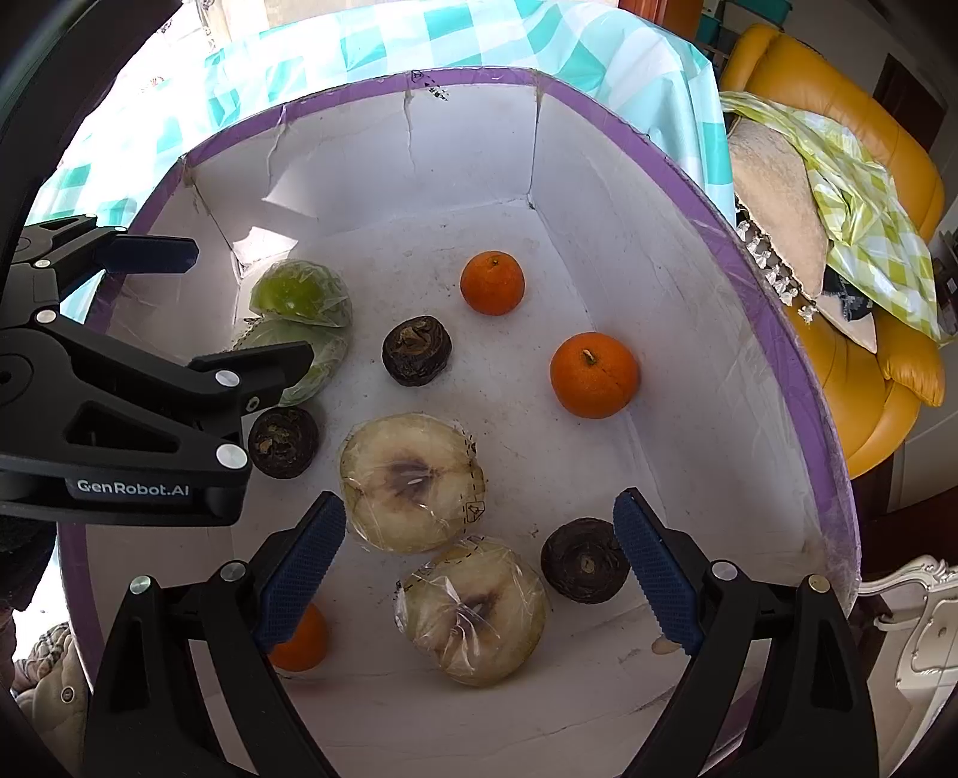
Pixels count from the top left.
Can the hand, opened 78 mm, get around the small orange @ column 593, row 371? Answer: yes
How far does the camera sit from the small orange @ column 593, row 371? Answer in a sentence. Answer: Its depth is about 167 mm.
